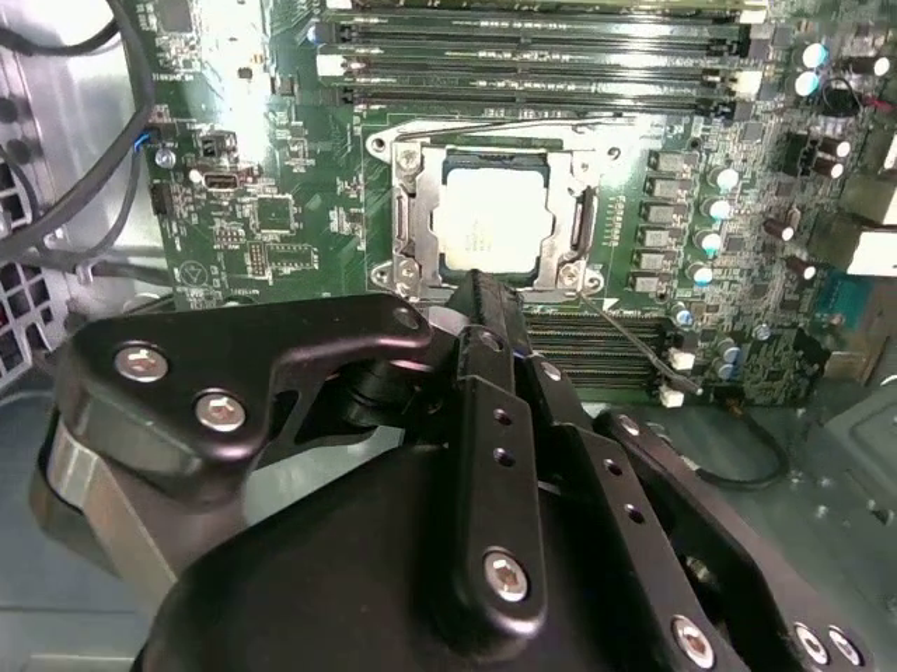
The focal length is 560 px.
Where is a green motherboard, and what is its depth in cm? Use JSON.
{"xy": [662, 160], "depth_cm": 22.0}
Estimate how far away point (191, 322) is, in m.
0.081
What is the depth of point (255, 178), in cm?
23.2
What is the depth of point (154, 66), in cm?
21.4
